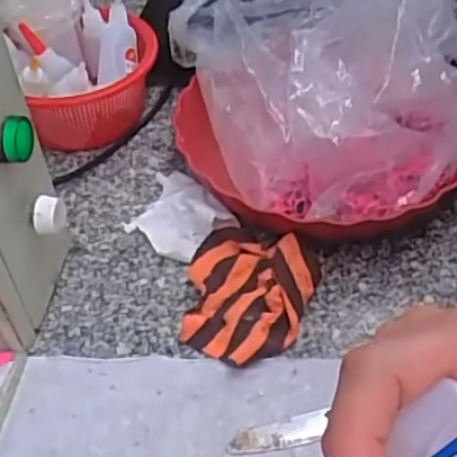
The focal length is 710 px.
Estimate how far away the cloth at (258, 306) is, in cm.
50.9
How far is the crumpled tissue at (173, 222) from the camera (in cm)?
56.1
